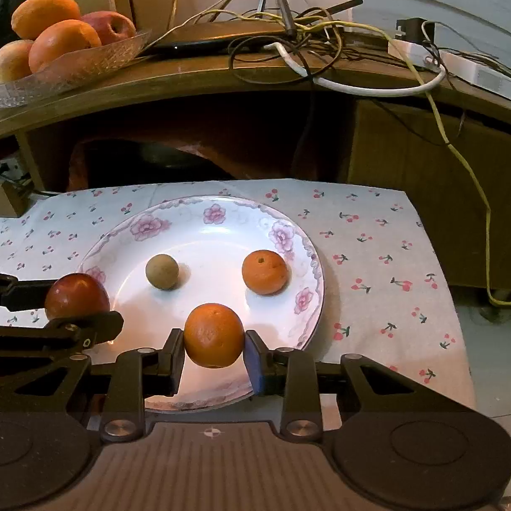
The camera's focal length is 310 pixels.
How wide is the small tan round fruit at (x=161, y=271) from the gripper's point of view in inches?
1.0 inches
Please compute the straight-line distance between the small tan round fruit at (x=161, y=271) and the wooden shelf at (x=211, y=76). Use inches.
7.1 inches
